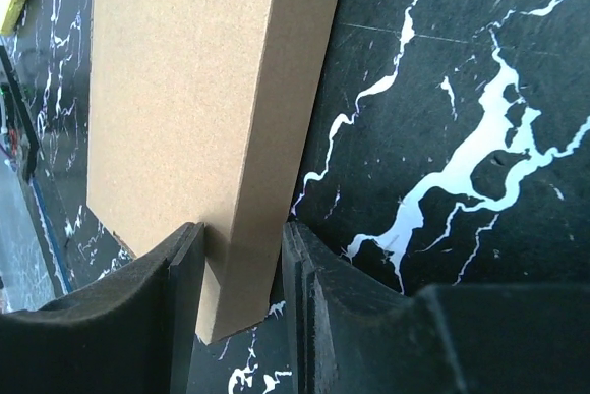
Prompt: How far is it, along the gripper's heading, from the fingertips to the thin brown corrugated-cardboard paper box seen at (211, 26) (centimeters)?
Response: 4.2cm

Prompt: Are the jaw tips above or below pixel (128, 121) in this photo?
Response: Below

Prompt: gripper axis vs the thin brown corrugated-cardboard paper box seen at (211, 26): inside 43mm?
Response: No

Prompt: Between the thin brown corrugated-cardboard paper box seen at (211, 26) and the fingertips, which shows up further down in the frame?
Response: The fingertips

